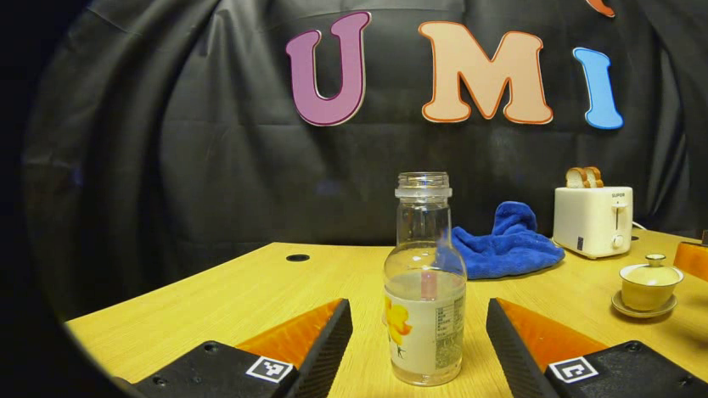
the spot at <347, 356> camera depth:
22.3 cm
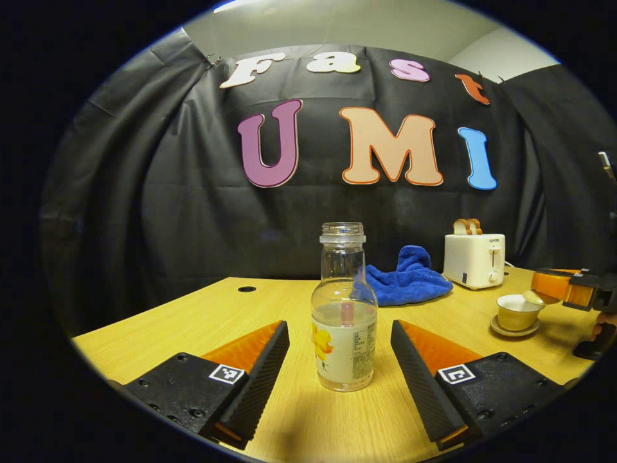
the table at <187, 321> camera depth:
31.1 cm
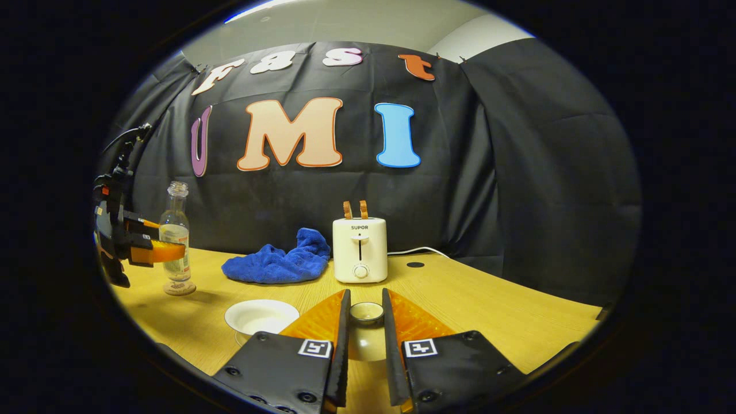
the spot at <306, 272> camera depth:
42.5 cm
